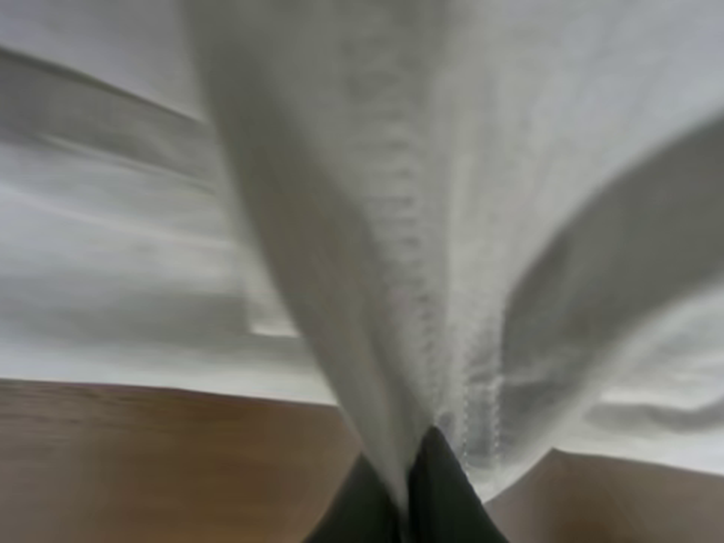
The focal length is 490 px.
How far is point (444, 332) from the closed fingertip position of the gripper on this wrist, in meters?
0.040

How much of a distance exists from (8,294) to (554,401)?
0.147 meters

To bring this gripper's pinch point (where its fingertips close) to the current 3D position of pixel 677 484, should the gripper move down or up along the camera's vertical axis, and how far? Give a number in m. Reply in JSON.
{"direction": "down", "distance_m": 0.055}

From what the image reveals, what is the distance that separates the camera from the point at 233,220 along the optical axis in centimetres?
10.7

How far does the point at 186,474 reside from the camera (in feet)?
0.549

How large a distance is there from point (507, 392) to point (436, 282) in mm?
49

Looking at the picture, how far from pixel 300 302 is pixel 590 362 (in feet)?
0.286

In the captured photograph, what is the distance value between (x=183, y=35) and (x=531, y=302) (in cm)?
10.0

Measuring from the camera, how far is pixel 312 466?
0.166 meters

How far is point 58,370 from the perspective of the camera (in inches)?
5.20

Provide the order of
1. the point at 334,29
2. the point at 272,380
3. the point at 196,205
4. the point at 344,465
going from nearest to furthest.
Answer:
the point at 334,29 → the point at 196,205 → the point at 272,380 → the point at 344,465

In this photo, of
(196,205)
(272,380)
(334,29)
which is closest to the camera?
(334,29)

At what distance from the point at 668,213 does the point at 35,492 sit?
8.37 inches

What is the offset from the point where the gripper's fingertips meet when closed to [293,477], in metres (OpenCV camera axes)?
(-0.031, 0.036, 0.076)

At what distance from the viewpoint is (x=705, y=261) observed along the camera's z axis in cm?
12.3

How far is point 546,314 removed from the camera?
5.17 inches

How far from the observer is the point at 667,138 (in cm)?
10.2

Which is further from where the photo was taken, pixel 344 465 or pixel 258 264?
pixel 344 465

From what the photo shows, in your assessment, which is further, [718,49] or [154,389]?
[154,389]

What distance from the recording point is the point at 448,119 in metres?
0.095

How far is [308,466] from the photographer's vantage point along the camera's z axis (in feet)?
0.543

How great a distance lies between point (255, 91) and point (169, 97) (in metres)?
0.016

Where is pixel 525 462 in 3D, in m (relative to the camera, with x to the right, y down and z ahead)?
(0.058, 0.068, 0.168)

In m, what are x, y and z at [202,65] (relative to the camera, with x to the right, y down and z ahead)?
(-0.028, -0.036, 0.088)

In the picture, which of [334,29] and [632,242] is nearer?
[334,29]

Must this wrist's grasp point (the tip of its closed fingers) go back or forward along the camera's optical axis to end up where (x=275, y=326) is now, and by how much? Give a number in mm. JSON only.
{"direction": "forward", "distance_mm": 30}

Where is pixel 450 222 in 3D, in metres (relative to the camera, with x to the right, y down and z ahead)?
(0.020, -0.011, 0.110)
